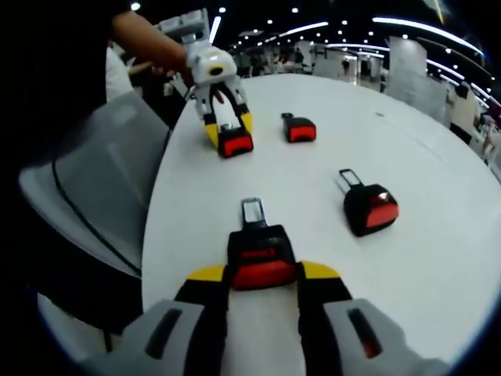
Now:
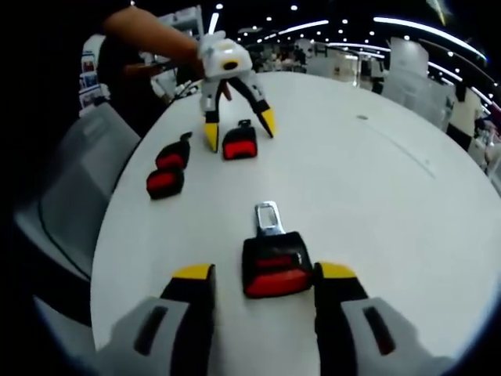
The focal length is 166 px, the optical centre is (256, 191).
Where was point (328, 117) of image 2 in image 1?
[353, 114]
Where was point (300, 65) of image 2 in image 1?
[301, 67]
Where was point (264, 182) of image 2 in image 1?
[330, 158]
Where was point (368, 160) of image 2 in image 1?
[394, 146]
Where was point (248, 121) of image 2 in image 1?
[290, 114]
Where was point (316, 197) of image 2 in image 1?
[371, 168]
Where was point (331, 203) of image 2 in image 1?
[381, 172]
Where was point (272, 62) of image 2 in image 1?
[274, 64]
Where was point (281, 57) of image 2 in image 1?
[283, 60]
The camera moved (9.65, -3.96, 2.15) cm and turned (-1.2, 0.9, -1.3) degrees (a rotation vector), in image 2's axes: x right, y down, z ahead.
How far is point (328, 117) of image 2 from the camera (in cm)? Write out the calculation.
Match in image 1: (353, 114)
Lens distortion: too large to triangulate
Estimated depth: about 34.6 cm
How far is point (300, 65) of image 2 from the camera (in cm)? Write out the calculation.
Match in image 1: (301, 67)
Lens distortion: too large to triangulate
Estimated depth: about 412.6 cm
